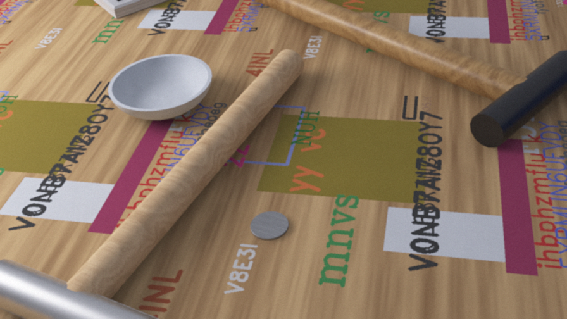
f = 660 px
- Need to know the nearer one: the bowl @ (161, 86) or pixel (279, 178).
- pixel (279, 178)
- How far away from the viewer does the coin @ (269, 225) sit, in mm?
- about 420 mm
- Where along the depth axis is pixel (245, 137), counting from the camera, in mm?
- about 480 mm
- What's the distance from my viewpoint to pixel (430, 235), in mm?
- about 405 mm
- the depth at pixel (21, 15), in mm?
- about 690 mm
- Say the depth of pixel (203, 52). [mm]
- about 600 mm
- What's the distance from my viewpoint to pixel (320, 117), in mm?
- about 509 mm
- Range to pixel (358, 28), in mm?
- about 571 mm
